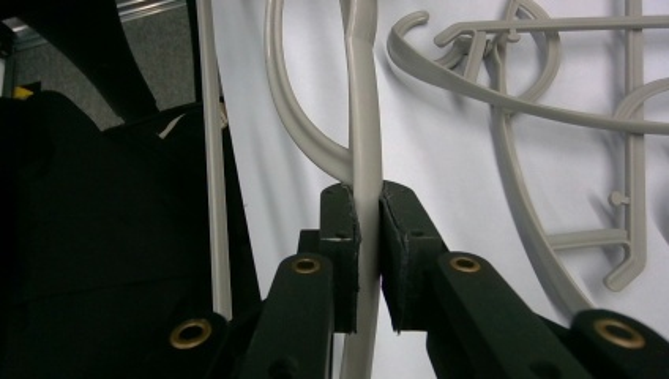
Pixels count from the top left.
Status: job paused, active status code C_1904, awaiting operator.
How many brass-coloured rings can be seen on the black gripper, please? There are four brass-coloured rings.
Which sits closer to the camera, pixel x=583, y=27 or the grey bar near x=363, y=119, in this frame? grey bar near x=363, y=119
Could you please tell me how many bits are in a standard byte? Eight bits
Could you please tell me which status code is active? C_1904
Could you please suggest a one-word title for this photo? Hangers
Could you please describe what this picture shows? A black two-fingered gripper is holding a grey plastic clothes hanger above a white surface, with more grey plastic hangers lying nearby.
